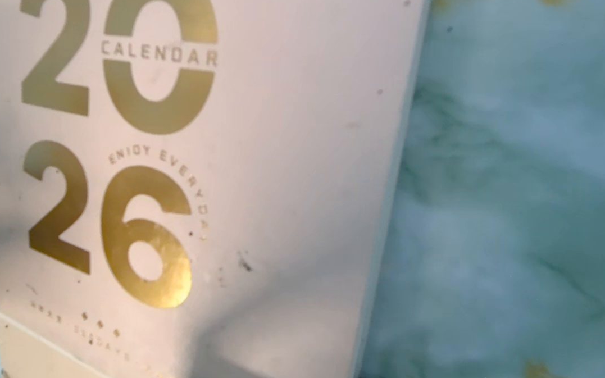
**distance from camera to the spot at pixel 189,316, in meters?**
0.098 meters

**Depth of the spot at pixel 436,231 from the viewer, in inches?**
3.4 inches

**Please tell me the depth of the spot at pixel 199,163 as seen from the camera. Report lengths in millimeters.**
90 millimeters

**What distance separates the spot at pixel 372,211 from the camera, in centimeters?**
8.1 centimeters

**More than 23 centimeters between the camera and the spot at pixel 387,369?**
No

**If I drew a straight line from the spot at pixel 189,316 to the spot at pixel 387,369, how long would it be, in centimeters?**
5.1 centimeters

